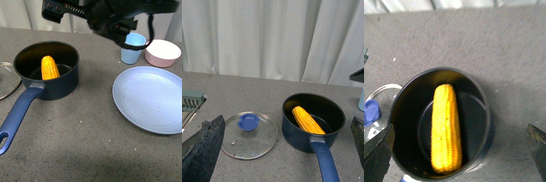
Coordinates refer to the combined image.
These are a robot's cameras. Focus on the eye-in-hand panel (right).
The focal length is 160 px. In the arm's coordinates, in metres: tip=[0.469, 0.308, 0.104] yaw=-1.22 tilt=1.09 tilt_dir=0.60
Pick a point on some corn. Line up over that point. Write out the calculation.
Corn: at (445, 127)
Where the gripper would land: (500, 161)
Offset right in the image ≈ -0.071 m
Offset up in the image ≈ 0.050 m
Image right, in the arm's axes = (cos(yaw), sin(yaw)) = (cos(-1.22), sin(-1.22)) = (0.344, -0.939)
Image up, in the arm's axes = (-sin(yaw), cos(yaw)) = (0.939, 0.344)
Move = offset right · image right + offset up · image up = -0.071 · (0.344, -0.939) + 0.050 · (0.939, 0.344) = (0.023, 0.084) m
New position = tip + move = (0.469, 0.308) + (0.023, 0.084) = (0.492, 0.392) m
Length of the move = √(0.023² + 0.084²) = 0.087 m
Lined up already (within 0.02 m)? 0.087 ≥ 0.02, so no
